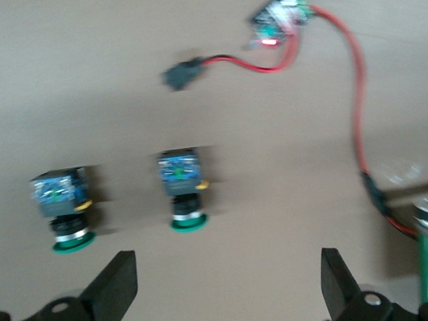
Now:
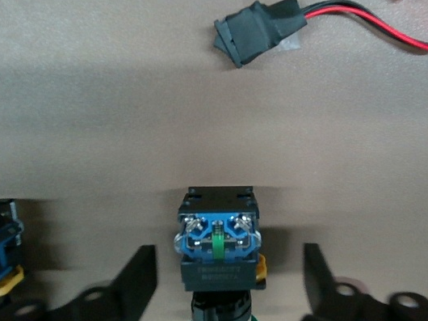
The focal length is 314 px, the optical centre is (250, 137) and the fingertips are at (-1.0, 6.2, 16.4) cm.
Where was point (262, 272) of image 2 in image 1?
[205, 185]
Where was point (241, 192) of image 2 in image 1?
[187, 149]
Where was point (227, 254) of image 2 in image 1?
[183, 176]
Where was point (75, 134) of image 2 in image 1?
[105, 130]
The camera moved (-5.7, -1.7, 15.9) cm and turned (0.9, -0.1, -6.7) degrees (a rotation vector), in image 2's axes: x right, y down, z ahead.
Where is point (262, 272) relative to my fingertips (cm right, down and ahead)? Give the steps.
Match in image 1: (205, 185)
Lens distortion: small
Without the rotation = (205, 185) rotated by (-0.9, 0.1, 6.7) degrees = (200, 184)
Parallax in y = 184 - 272 = -88 px
Pixels from centre = 184 - 137 = 47 px
Depth = (focal length * move down - pixels from centre * move ahead) / parallax = (314 * (-1.7) - 47 * 15.9) / (-88) = (-533.8 - 747.3) / (-88) = -1281.1 / (-88) = 14.6 cm
Right of the camera = (x - centre x) * depth / focal length = (262 - 250) * 14.6 / 314 = 0.6 cm
Down from the camera = (y - centre y) * depth / focal length = (272 - 137) * 14.6 / 314 = 6.3 cm
From the fingertips = (right, down, depth) - fingertips = (0.6, 6.3, 14.6) - (-1.0, 6.2, 16.4) = (1.6, 0.1, -1.8) cm
Between the fingers? yes
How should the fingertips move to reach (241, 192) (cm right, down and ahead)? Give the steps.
Match in image 1: (187, 149)
Lens distortion: small
Without the rotation = (187, 149) rotated by (-0.9, 0.1, 6.7) degrees = (186, 147)
Parallax in x = 186 - 241 = -55 px
Pixels from centre = 186 - 250 = -64 px
Depth = (focal length * move right - pixels from centre * move ahead) / parallax = (314 * (-5.7) - (-64) * 15.9) / (-55) = (-1789.8 - (-1017.6)) / (-55) = -772.2 / (-55) = 14.0 cm
Right of the camera = (x - centre x) * depth / focal length = (241 - 250) * 14.0 / 314 = -0.4 cm
Down from the camera = (y - centre y) * depth / focal length = (192 - 137) * 14.0 / 314 = 2.5 cm
From the fingertips = (right, down, depth) - fingertips = (-0.4, 2.5, 14.0) - (-1.0, 6.2, 16.4) = (0.6, -3.7, -2.4) cm
Between the fingers? no
